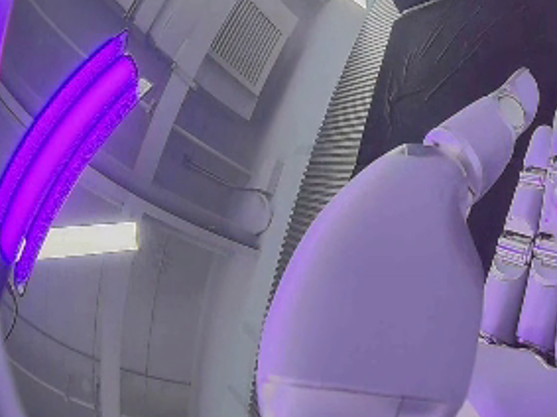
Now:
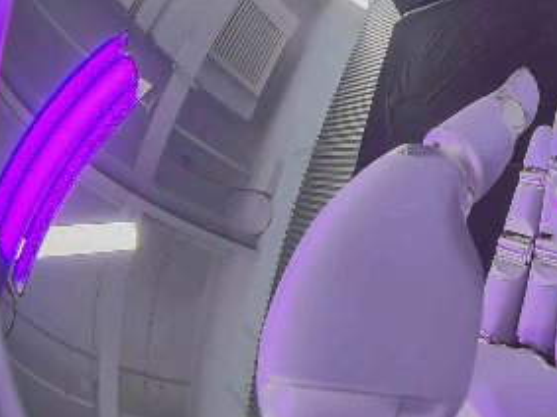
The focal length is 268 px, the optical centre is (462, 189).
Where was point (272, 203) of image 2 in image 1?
[272, 202]
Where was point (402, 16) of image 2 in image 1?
[401, 14]
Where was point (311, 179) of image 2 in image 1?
[312, 178]
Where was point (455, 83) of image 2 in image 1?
[455, 80]
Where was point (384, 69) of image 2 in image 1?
[384, 67]
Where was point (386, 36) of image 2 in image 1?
[385, 34]
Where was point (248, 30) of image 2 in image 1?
[248, 29]
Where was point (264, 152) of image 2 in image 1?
[264, 151]
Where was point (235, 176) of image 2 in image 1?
[235, 175]
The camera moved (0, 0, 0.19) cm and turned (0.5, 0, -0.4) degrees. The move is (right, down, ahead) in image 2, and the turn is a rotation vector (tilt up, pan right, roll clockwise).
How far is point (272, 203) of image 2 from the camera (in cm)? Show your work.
Match in image 1: (272, 202)
Lens distortion: too large to triangulate
Estimated depth ≈ 146.7 cm
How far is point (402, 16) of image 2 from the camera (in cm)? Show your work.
Match in image 1: (401, 14)
Lens distortion: too large to triangulate
Estimated depth ≈ 149.2 cm
